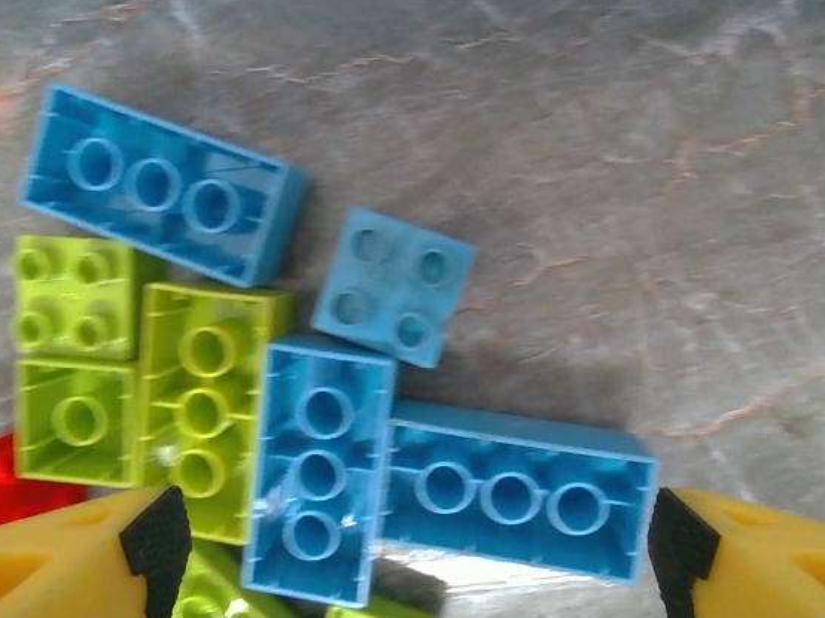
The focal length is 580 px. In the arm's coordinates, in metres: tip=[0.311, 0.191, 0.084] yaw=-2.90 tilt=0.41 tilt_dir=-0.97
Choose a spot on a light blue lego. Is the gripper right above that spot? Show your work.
Light blue lego: at (556, 495)
Where the gripper would land: (448, 423)
Gap right in the picture ≈ 0.026 m
Gap up in the picture ≈ -0.015 m
Picture right, in the arm's axes = (cos(yaw), sin(yaw)) = (cos(-2.90), sin(-2.90)) = (-0.971, -0.239)
Picture up, in the arm's axes = (-sin(yaw), cos(yaw)) = (0.239, -0.971)
Move = gap right · picture right + gap up · picture up = 0.026 · (-0.971, -0.239) + (-0.015) · (0.239, -0.971) = (-0.029, 0.008) m
Target = tip + move = (0.311, 0.191) + (-0.029, 0.008) = (0.282, 0.199) m
Distance to move = √((-0.029)² + 0.008²) = 0.030 m
Lined up (within 0.02 m)? 0.030 ≥ 0.02, so no
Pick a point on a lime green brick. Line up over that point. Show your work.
Lime green brick: at (76, 285)
Where the gripper would land: (448, 423)
Gap right in the picture ≈ -0.095 m
Gap up in the picture ≈ 0.035 m
Picture right, in the arm's axes = (cos(yaw), sin(yaw)) = (cos(-2.90), sin(-2.90)) = (-0.971, -0.239)
Picture up, in the arm's axes = (-sin(yaw), cos(yaw)) = (0.239, -0.971)
Move = gap right · picture right + gap up · picture up = -0.095 · (-0.971, -0.239) + 0.035 · (0.239, -0.971) = (0.101, -0.011) m
Target = tip + move = (0.311, 0.191) + (0.101, -0.011) = (0.412, 0.180) m
Distance to move = √(0.101² + (-0.011)²) = 0.102 m
Lined up to begin with (within 0.02 m)? 0.102 ≥ 0.02, so no
